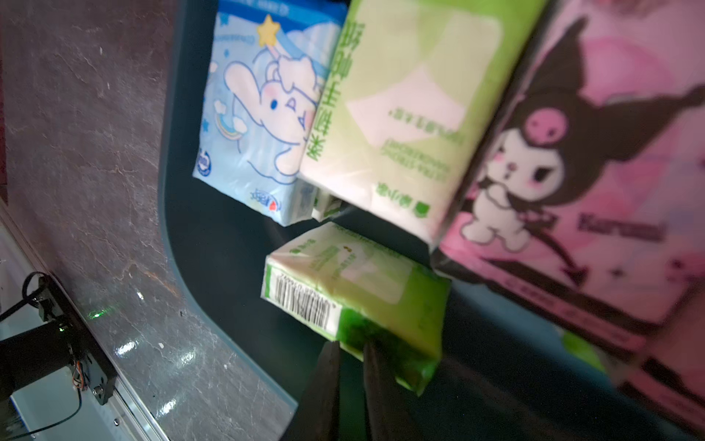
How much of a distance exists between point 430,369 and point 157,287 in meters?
0.28

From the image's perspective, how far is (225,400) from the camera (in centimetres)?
23.7

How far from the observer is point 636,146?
0.05 m

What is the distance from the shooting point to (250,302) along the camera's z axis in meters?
0.13

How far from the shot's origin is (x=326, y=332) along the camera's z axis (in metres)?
0.10

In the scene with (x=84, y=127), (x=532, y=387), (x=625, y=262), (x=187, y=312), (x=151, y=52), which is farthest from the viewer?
(x=84, y=127)

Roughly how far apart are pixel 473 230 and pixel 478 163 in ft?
0.06

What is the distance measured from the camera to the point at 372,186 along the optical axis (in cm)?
7.6

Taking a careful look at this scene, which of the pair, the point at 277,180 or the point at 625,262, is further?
the point at 277,180

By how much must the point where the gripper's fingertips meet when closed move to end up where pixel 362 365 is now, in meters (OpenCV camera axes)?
(0.006, 0.014, 0.020)

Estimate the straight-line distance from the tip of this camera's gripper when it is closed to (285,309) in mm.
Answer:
33

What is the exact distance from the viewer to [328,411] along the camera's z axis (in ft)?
0.21

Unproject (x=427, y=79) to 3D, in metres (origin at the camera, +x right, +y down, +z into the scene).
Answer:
(0.021, -0.033, 0.065)

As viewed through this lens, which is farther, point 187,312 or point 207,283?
point 187,312

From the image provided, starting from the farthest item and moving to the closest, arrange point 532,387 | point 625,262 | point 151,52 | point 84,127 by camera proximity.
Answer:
point 84,127, point 151,52, point 532,387, point 625,262

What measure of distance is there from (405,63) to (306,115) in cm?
3.5

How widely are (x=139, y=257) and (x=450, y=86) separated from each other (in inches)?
12.83

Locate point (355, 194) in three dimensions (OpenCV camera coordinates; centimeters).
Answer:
(0.3, -0.6, 7.8)

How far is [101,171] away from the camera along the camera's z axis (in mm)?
267

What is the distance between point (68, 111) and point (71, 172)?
0.219 ft

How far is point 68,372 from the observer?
0.35m

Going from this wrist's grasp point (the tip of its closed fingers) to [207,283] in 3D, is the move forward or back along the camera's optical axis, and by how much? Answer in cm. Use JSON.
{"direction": "forward", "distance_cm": 2.8}

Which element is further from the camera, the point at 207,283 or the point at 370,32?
the point at 207,283

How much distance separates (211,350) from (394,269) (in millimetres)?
213

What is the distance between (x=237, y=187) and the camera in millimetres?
99

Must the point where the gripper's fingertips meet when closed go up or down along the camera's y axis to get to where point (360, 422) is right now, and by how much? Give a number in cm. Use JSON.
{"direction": "down", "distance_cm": 2.6}

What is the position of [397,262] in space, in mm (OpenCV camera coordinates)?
(24, 22, 123)
